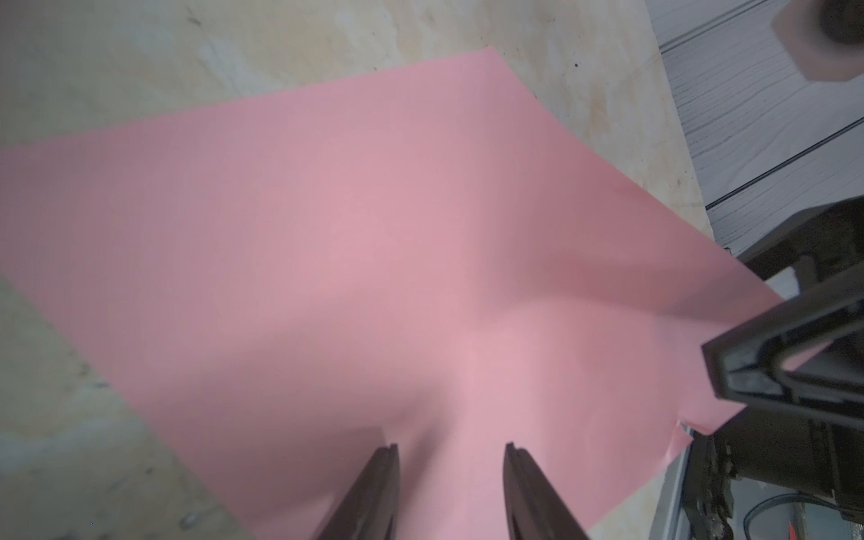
fingertips to the sheet at column 374, row 235 = 7.0 centimeters
